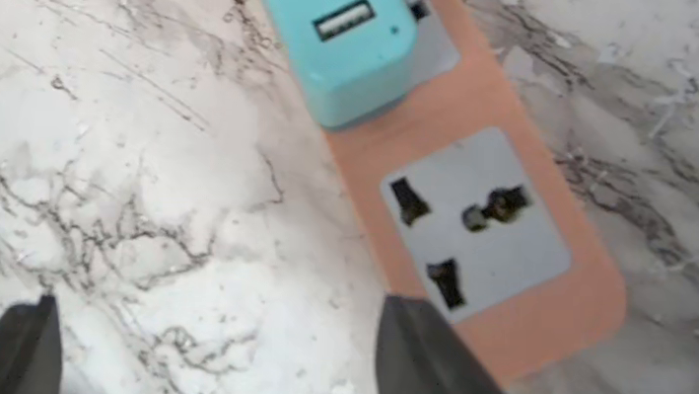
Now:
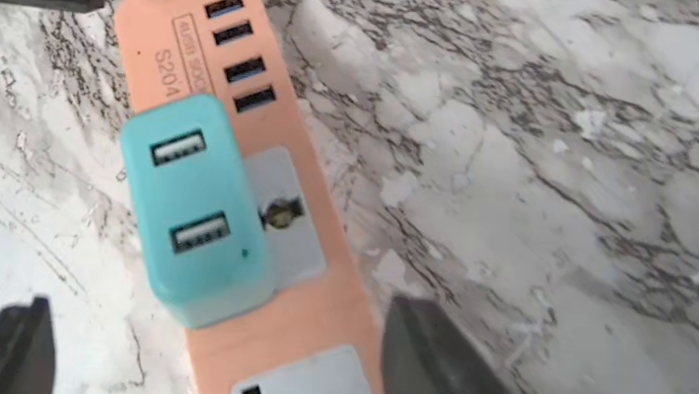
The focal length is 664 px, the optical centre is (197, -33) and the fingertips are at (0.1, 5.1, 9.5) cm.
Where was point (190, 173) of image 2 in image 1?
out of view
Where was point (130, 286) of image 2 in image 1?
[255, 116]
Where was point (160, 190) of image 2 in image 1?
out of view
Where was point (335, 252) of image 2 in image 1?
[467, 44]
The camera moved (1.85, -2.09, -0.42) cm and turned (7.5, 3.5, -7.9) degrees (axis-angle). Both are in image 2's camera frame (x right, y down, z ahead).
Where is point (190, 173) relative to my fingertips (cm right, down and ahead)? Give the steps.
In image 1: out of view, so can't triangulate
Estimated depth ≈ 14.7 cm
Right of the camera ≈ -0.2 cm
Down from the camera ≈ 4.3 cm
From the fingertips = (right, down, depth) - fingertips = (-0.2, 4.3, 14.7) - (0.1, 5.1, 9.5) = (-0.3, -0.8, 5.2) cm
Between the fingers? no
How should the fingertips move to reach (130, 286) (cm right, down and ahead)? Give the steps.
In image 1: (255, 116)
Lens distortion: small, but non-square pixels can throw off triangulation
Estimated depth ≈ 20.8 cm
Right of the camera ≈ -2.1 cm
Down from the camera ≈ 9.3 cm
From the fingertips = (right, down, depth) - fingertips = (-2.1, 9.3, 20.8) - (0.1, 5.1, 9.5) = (-2.2, 4.2, 11.3) cm
Between the fingers? no
